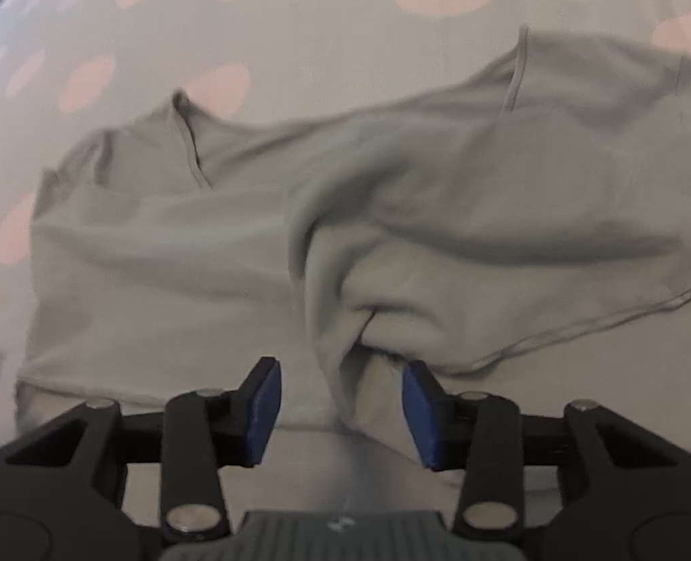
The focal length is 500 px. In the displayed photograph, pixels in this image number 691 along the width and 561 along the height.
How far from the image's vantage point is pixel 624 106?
22.3 cm

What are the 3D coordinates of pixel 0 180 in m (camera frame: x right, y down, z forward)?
(-0.344, -0.095, 0.413)

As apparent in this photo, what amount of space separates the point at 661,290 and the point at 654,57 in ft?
0.422

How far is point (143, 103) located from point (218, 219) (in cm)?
15.9

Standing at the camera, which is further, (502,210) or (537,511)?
(502,210)

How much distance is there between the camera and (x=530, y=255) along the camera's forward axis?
0.204 m

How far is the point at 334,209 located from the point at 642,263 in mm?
138

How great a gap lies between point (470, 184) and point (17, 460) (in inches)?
7.04

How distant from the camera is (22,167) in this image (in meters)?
0.403

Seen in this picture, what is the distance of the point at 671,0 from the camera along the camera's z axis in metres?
0.247

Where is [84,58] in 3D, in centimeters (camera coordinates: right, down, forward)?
(-27.3, -22.8, 44.1)

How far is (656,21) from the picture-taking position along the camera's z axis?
245 mm

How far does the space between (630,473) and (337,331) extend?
15.5 cm

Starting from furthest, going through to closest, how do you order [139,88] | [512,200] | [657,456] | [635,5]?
1. [139,88]
2. [635,5]
3. [512,200]
4. [657,456]

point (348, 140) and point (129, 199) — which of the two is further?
point (129, 199)

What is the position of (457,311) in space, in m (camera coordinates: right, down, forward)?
(0.047, 0.013, 0.211)

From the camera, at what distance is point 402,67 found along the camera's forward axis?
0.289m

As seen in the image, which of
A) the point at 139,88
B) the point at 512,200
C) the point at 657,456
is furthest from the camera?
the point at 139,88

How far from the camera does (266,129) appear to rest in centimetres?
29.8

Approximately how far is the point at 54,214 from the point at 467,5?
32.5cm

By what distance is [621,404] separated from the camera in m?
0.183

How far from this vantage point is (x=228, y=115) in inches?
12.57

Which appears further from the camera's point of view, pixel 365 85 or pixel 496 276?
pixel 365 85
